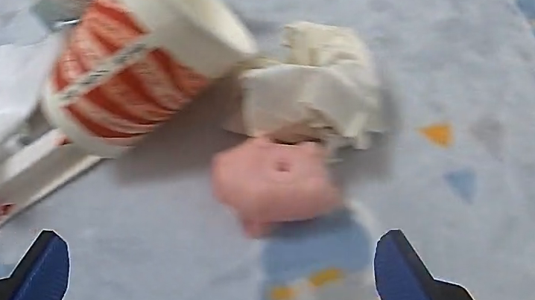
[request] For an observer opposite the camera and looking at it, does the pink rubber toy appear to the right of the red-patterned paper cup?
A: yes
B: no
[reply] B
[request] If this image were projected onto a see-through screen, is the red-patterned paper cup on the left or right for viewers behind the screen?
A: left
B: right
[reply] B
[request] Calling sorted(objects, key=lambda o: o.y) on pixel coordinates with y pointing down, which is first, the pink rubber toy or the red-patterned paper cup?
A: the red-patterned paper cup
B: the pink rubber toy
[reply] A
